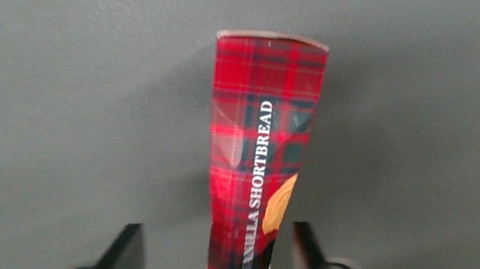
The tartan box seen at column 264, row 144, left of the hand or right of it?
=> right
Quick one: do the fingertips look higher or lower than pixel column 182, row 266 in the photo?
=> higher
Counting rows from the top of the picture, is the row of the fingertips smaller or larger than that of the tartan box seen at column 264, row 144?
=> larger
